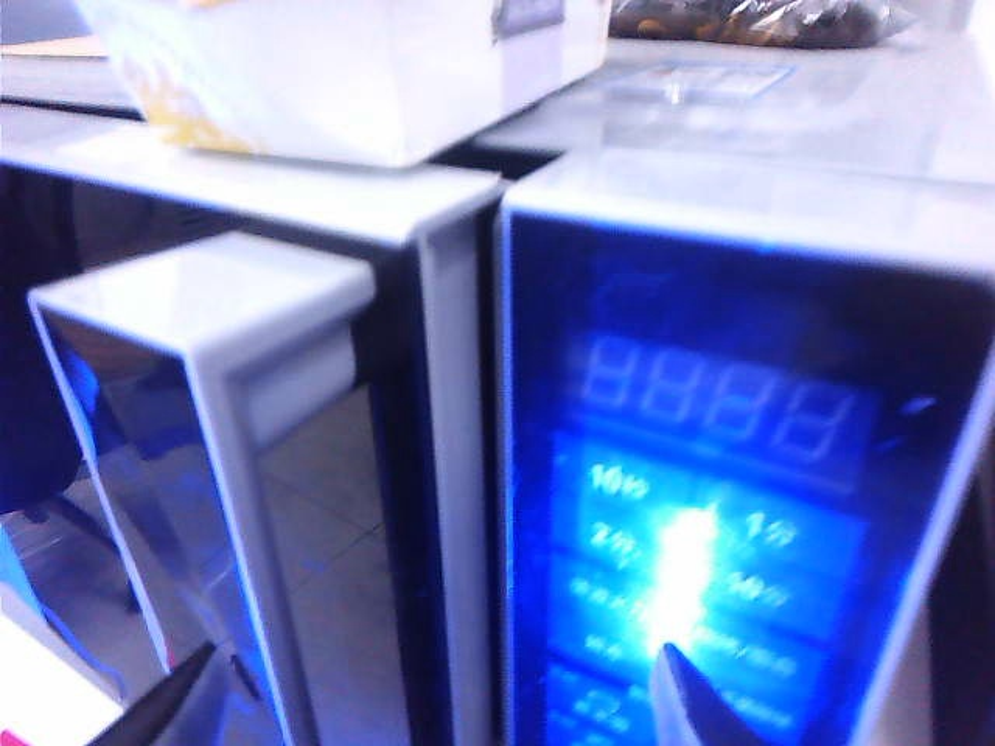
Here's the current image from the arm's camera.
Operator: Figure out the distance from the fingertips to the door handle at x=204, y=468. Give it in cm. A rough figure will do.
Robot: roughly 4 cm
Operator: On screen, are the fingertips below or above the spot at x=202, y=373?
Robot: below
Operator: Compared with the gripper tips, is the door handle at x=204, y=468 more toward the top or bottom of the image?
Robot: top
